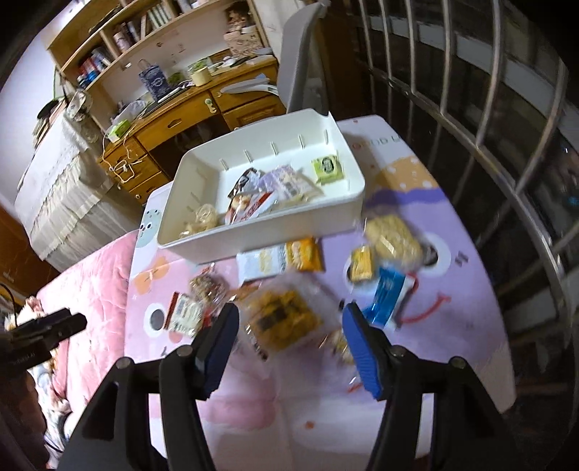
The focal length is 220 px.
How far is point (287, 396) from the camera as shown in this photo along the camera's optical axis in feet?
0.779

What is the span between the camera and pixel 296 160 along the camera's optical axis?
423 millimetres

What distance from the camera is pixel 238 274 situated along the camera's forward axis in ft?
1.107

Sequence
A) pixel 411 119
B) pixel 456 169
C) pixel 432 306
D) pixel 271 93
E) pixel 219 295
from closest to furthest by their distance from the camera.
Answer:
pixel 432 306
pixel 219 295
pixel 456 169
pixel 411 119
pixel 271 93

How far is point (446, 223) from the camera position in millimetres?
283

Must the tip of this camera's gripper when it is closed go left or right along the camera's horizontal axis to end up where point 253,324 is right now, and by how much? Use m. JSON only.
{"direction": "left", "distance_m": 0.045}

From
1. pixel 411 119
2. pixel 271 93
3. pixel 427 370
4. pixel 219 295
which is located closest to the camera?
pixel 427 370

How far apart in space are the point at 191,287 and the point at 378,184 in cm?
35.1

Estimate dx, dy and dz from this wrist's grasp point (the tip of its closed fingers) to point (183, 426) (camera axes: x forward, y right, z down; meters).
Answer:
(-0.087, -0.032, 0.014)

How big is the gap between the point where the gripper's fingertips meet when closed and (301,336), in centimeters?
12.7

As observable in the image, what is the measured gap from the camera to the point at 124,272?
23.87 inches

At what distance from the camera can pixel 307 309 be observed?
0.248 metres

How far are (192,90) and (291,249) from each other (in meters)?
1.068

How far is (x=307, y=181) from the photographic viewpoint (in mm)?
361

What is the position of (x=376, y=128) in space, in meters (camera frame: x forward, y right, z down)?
(0.423, 0.196, -0.276)

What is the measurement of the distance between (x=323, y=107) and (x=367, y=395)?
33.36 inches

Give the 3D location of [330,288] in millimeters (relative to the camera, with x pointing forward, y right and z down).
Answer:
(291, 54, 52)

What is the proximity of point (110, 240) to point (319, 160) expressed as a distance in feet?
5.653

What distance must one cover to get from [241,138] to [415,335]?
45.5 cm

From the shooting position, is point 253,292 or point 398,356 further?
point 253,292

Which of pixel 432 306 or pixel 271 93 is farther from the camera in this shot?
pixel 271 93

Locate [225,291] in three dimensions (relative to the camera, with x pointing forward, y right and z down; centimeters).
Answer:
(31.3, -9.6, 6.1)

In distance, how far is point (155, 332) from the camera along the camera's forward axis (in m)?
0.330

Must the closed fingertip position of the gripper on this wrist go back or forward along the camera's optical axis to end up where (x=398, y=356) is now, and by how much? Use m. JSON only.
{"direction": "back", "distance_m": 0.058}

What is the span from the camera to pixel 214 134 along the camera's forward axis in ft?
4.420

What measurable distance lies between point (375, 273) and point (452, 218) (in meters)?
0.174

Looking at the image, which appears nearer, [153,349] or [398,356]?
[398,356]
